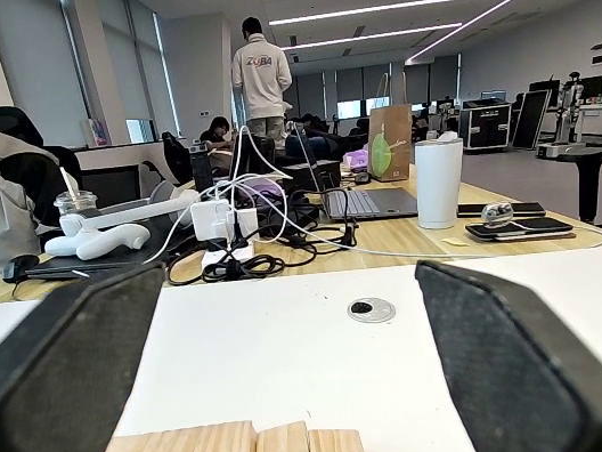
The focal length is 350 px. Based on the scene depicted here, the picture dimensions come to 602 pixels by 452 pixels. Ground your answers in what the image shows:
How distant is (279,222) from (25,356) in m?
0.708

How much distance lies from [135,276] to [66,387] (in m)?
0.029

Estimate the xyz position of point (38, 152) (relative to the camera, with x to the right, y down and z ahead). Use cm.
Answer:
(-76.4, -21.3, 99.8)

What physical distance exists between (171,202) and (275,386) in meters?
0.556

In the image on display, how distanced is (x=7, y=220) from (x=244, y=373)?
965 millimetres

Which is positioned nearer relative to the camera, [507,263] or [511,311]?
[511,311]

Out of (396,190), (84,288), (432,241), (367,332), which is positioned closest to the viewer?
(84,288)

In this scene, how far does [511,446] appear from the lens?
0.060m

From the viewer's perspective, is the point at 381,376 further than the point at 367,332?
No

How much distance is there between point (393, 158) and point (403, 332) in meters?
1.032

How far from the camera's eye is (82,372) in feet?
0.203

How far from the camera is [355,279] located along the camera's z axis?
512 mm

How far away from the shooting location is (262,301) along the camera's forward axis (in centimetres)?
47.1

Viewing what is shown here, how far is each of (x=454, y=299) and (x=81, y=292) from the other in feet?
0.261

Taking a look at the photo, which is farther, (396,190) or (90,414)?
(396,190)

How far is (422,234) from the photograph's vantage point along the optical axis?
0.693 meters

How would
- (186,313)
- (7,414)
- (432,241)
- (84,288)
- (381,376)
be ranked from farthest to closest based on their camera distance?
(432,241) → (186,313) → (381,376) → (84,288) → (7,414)

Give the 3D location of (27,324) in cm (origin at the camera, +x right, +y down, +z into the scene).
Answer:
(-4.9, 1.8, 5.9)

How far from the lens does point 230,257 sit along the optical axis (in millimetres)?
596

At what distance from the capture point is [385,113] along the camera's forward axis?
4.189 ft

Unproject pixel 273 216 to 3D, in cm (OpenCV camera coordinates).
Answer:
(-6.1, -2.0, 75.4)

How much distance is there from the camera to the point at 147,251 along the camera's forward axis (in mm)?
678

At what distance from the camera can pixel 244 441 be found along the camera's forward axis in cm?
22.3
